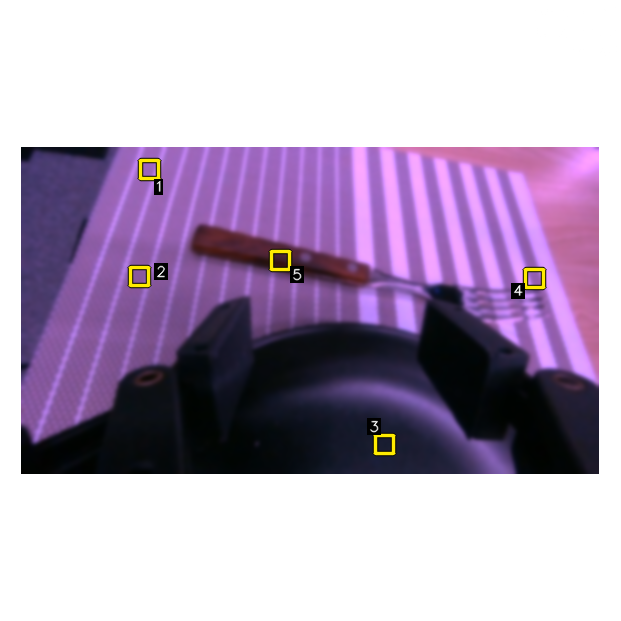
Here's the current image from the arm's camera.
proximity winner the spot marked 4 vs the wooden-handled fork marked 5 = wooden-handled fork marked 5
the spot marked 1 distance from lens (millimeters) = 179
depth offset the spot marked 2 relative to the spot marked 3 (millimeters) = 31
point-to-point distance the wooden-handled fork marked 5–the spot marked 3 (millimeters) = 102
